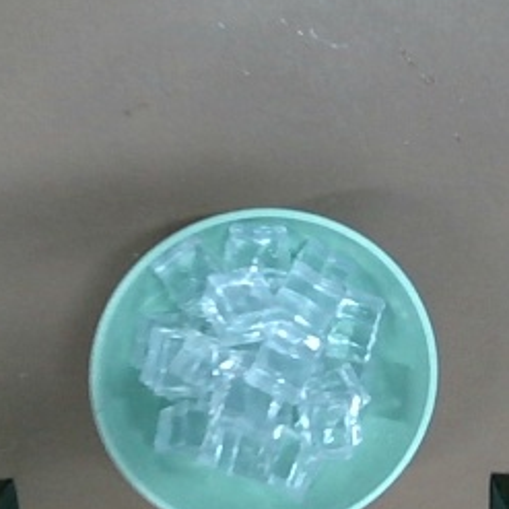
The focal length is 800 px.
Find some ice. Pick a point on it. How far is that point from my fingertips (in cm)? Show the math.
Where the fingertips would meet: pixel (255, 491), depth ≈ 16.4 cm
Ice: pixel (260, 359), depth ≈ 30.9 cm
Ahead = object depth − fingertip depth = 30.9 − 16.4 = 14.5 cm
Right of the fingertips ≈ -0.7 cm
Down from the fingertips ≈ 0.2 cm
Straight-line distance = √(ahead² + right² + down²) = √(14.5² + (-0.7)² + 0.2²) = 14.5 cm
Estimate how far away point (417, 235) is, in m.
0.36
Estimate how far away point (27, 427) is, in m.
0.36
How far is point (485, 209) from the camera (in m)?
0.36
